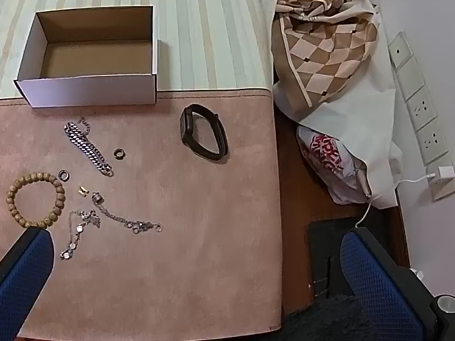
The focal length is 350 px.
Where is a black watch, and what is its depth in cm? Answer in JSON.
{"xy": [188, 128], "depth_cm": 44.3}
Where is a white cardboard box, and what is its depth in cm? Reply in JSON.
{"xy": [98, 55], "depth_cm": 49.0}
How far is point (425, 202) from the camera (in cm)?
70.3
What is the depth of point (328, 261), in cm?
79.5
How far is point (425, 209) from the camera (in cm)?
70.1
